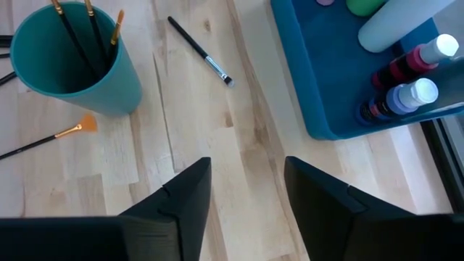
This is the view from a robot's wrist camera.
Looking down the gripper's axis, the fingertips are behind the white bottle at column 403, row 14 by 8.7 inches.
On the wrist cam picture, the white bottle at column 403, row 14 is away from where the fingers aim, vertically, by 3.4 inches up.
Moving straight along its axis, the tool tip reaches the level of the cup at column 52, row 69 after 5.4 inches.
The lateral and vertical move bringing the gripper in line with the cup at column 52, row 69 is 7.3 inches left and 1.1 inches up.
